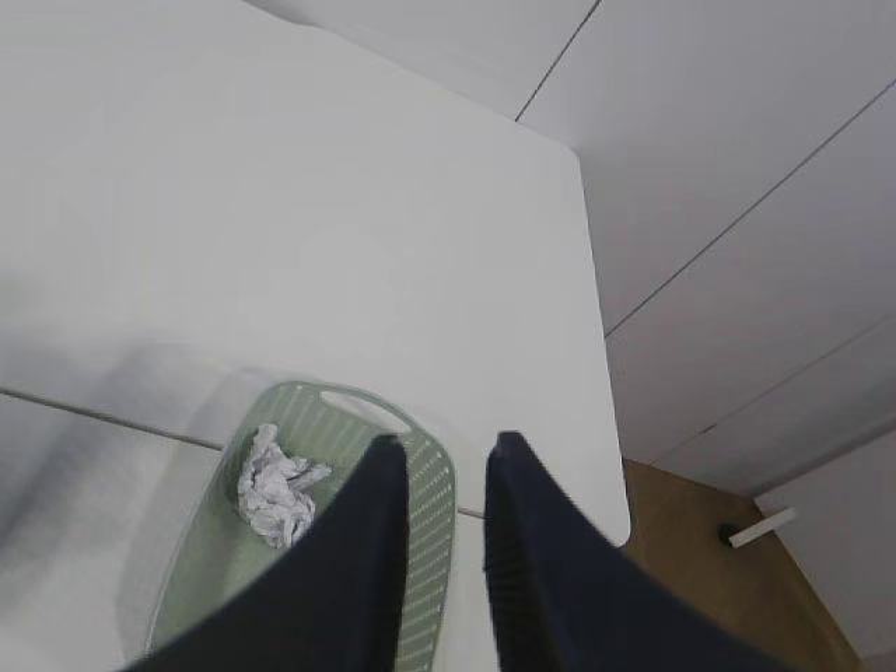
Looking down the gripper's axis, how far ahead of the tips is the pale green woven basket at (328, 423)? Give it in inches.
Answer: 12.2
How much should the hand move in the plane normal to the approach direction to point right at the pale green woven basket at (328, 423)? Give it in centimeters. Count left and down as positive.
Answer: [7.7, 20.2]
